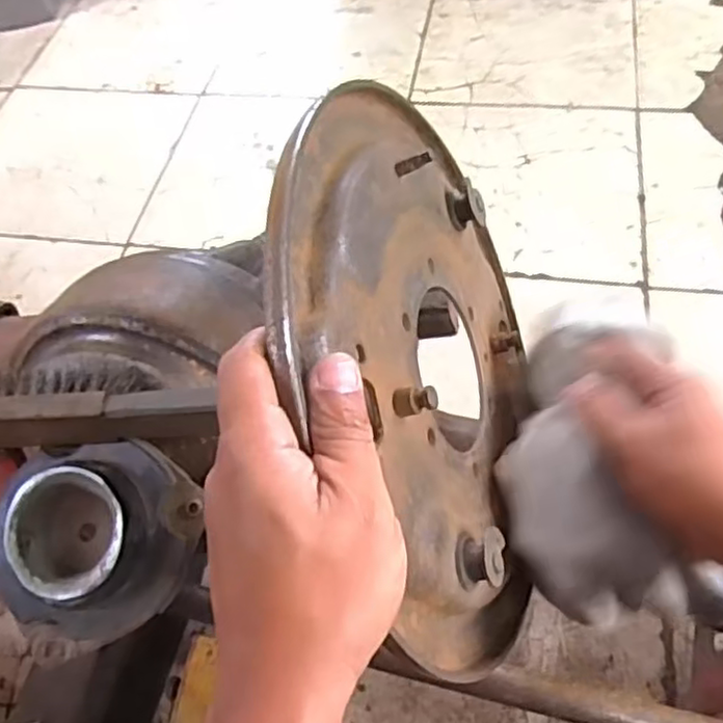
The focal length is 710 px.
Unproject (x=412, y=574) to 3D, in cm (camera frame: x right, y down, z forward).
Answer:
(2.2, 9.3, 30.8)

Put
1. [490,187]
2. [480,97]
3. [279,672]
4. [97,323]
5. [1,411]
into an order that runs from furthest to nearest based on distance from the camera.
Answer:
[480,97]
[490,187]
[97,323]
[1,411]
[279,672]

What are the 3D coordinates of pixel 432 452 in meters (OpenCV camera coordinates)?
(0.034, 0.044, 0.339)

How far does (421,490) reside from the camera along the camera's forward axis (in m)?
0.321

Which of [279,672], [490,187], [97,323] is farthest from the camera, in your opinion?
[490,187]

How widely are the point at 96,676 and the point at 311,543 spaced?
512mm

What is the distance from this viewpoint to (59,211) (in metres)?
1.131

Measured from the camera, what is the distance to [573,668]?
736mm

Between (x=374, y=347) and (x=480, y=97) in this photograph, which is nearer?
(x=374, y=347)

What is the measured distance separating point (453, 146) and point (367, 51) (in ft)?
0.992

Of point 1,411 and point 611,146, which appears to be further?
point 611,146

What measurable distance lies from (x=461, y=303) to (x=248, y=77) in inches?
41.66

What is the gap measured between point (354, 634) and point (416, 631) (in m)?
0.099

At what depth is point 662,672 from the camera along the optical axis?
72.0 cm

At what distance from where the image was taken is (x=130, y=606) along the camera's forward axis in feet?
1.430

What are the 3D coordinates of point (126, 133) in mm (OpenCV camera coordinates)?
(-397, -385, 1192)

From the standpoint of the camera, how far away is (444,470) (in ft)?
1.135

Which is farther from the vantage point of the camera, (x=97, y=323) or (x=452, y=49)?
(x=452, y=49)

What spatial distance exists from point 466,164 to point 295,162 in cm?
94.4

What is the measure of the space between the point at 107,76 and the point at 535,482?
1.211m

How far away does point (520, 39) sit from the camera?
1.274m

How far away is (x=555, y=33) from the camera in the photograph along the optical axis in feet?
4.226

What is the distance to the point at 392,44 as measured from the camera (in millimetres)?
1330
